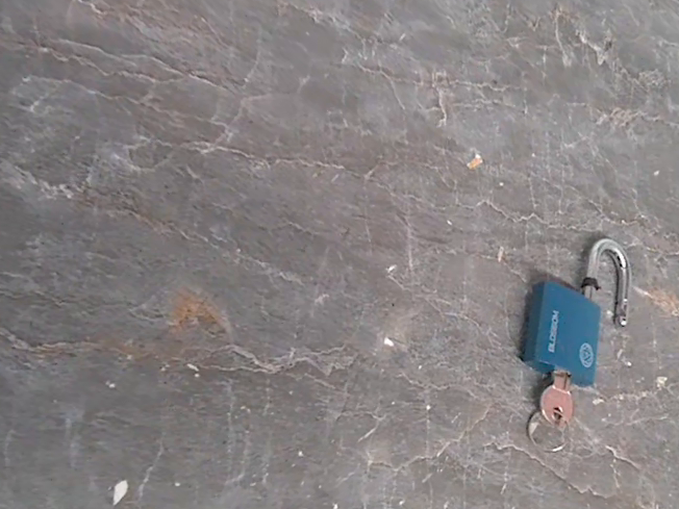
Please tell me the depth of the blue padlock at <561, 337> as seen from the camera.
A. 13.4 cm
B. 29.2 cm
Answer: B
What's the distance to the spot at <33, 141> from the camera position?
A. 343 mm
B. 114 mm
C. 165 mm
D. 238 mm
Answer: D
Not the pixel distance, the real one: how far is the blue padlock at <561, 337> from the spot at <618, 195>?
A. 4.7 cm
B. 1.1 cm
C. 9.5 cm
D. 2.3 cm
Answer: C
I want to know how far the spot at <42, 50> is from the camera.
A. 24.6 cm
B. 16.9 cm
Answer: A
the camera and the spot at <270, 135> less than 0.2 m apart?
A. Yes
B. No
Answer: B
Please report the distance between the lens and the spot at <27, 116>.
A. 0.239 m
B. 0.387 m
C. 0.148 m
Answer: A
